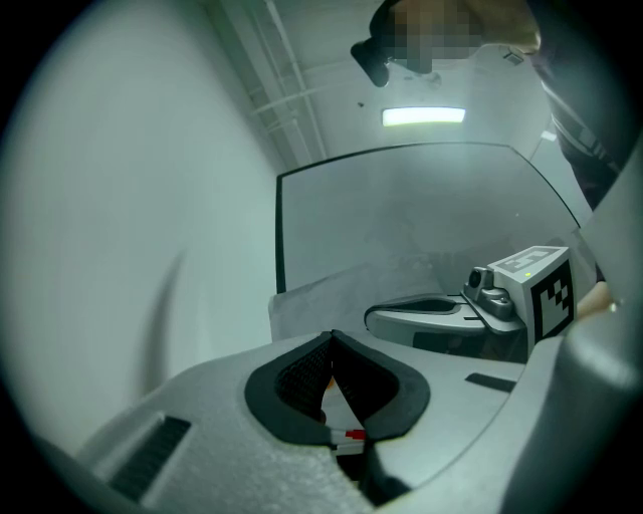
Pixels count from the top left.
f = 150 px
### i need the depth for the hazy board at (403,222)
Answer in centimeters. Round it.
Its depth is about 30 centimeters.

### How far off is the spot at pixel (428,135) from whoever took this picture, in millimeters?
It's 2021 millimeters away.

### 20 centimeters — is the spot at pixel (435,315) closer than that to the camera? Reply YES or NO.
YES

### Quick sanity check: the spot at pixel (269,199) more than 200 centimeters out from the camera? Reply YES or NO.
NO

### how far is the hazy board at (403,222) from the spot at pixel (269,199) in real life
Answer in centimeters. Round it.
Estimated: 122 centimeters.

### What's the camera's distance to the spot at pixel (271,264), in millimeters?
Depth: 972 millimeters.

